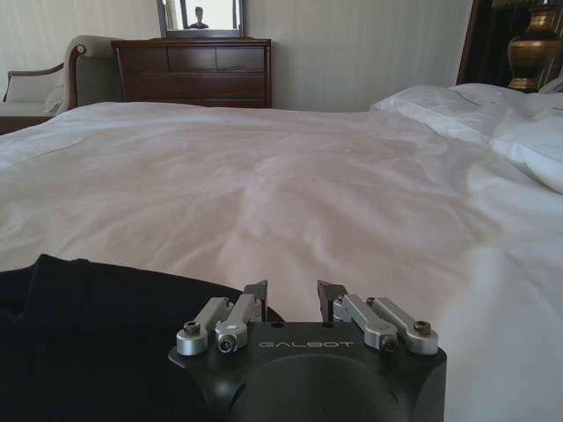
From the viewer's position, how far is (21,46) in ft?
9.640

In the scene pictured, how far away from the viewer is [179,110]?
1016mm

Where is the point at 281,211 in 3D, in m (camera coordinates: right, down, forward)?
(0.007, -0.002, 0.394)

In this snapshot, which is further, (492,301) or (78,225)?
(78,225)

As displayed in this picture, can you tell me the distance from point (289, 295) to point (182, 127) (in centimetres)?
63.3

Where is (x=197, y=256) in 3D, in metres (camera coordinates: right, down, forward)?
(-0.074, 0.040, 0.325)

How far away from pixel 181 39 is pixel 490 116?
2.294 metres

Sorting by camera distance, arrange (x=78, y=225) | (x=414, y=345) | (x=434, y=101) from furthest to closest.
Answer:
1. (x=434, y=101)
2. (x=78, y=225)
3. (x=414, y=345)

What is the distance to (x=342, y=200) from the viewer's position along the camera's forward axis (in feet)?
1.374

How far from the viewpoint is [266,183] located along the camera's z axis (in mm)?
465

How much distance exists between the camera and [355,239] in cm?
34.7

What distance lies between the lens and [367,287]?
28.0 centimetres

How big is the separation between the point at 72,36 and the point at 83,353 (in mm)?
3517

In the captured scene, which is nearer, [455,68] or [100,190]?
[100,190]

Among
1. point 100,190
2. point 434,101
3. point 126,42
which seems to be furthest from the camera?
point 126,42

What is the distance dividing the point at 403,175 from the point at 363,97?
2740mm

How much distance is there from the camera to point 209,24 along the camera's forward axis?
9.122 feet

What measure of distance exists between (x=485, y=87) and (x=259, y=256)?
120.5 cm

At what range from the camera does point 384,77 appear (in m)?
2.921

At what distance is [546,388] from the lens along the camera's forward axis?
194mm

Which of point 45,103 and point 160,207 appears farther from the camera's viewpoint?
point 45,103

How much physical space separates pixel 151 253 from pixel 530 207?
1.350 ft

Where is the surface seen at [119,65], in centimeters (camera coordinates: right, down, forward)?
(-115.7, -109.6, 252.6)
